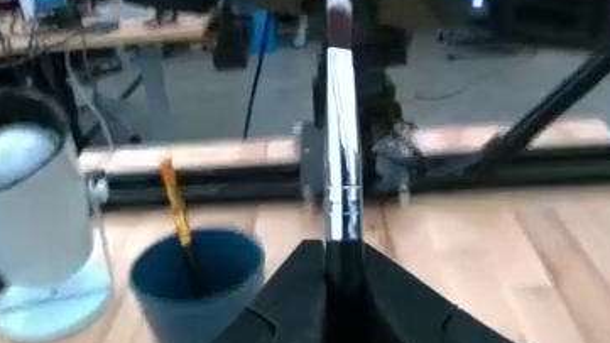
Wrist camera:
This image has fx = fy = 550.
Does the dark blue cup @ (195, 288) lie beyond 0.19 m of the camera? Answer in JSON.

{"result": true}

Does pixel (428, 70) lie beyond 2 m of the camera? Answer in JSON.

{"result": true}

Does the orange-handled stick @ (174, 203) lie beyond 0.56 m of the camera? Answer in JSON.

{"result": false}

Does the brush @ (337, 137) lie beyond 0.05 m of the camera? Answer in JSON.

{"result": true}

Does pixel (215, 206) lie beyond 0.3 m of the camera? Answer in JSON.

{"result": true}

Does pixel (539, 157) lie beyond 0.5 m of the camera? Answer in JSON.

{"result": true}

